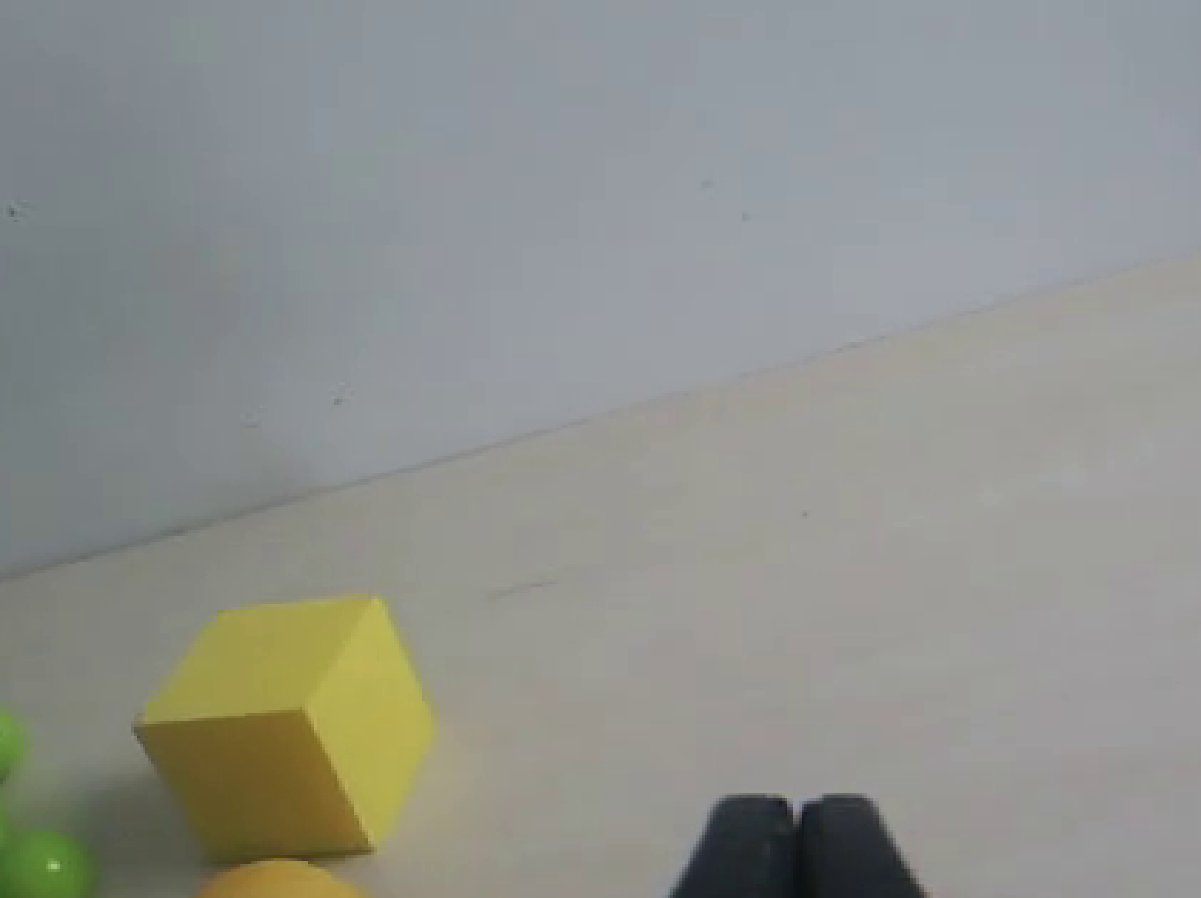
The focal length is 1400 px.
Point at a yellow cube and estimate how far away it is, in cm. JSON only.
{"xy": [289, 728], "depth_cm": 42.1}
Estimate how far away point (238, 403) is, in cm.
64.7
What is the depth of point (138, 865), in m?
0.462
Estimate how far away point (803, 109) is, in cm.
61.9
